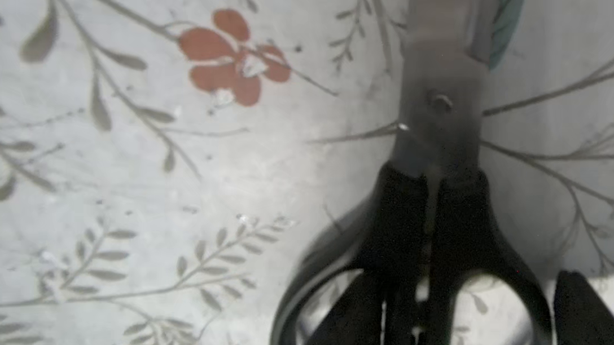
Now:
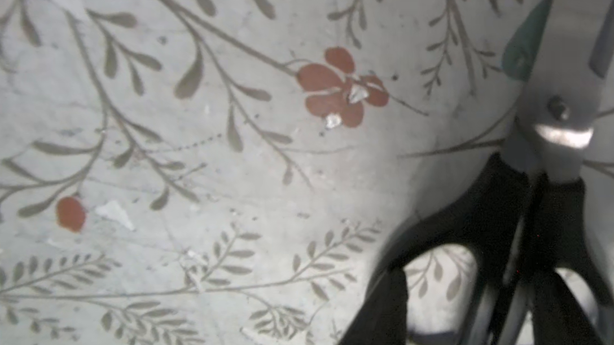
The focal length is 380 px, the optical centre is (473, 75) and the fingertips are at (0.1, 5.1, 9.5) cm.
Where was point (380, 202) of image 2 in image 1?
[282, 195]
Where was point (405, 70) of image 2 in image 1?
[310, 41]
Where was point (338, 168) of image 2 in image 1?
[232, 154]
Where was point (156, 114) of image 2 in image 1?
out of view
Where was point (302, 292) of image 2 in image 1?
[190, 301]
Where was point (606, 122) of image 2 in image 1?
[536, 109]
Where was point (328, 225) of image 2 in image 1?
[220, 222]
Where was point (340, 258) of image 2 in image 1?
[235, 260]
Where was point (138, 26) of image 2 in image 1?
out of view
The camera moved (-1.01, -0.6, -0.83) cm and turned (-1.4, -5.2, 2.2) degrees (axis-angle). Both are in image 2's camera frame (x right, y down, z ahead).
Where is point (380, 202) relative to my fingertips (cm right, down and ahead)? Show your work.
Same point in image 1: (282, 195)
Lens distortion: small
With the camera's turn undone = (282, 195) rotated by (1.4, 5.2, -2.2) degrees = (329, 187)
Shift in x = 329 - 380 = -51 px
Pixels from centre = 329 - 473 = -144 px
Depth = (focal length * move right - pixels from centre * move ahead) / shift = (380 * (-1.01) - (-144) * (-0.83)) / (-51) = (-383.8 - 119.52) / (-51) = -503.32 / (-51) = 9.9 cm
Right of the camera ≈ -2.4 cm
Down from the camera ≈ 3.1 cm
Offset = (right, down, depth) - fingertips = (-2.4, 3.1, 9.9) - (0.1, 5.1, 9.5) = (-2.5, -2.0, 0.4) cm
Is that point where the fingertips would close? maybe
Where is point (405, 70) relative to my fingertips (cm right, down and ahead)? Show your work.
Same point in image 1: (310, 41)
Lens distortion: small
With the camera's turn undone = (310, 41) rotated by (1.4, 5.2, -2.2) degrees = (348, 38)
Shift in x = 348 - 405 = -57 px
Pixels from centre = 348 - 473 = -125 px
Depth = (focal length * move right - pixels from centre * move ahead) / shift = (380 * (-1.01) - (-125) * (-0.83)) / (-57) = (-383.8 - 103.75) / (-57) = -487.55 / (-57) = 8.6 cm
Right of the camera = (x - centre x) * depth / focal length = (405 - 473) * 8.6 / 380 = -1.5 cm
Down from the camera = (y - centre y) * depth / focal length = (70 - 75) * 8.6 / 380 = -0.1 cm
Offset = (right, down, depth) - fingertips = (-1.5, -0.1, 8.6) - (0.1, 5.1, 9.5) = (-1.6, -5.2, -0.9) cm
Is that point where the fingertips would close? no
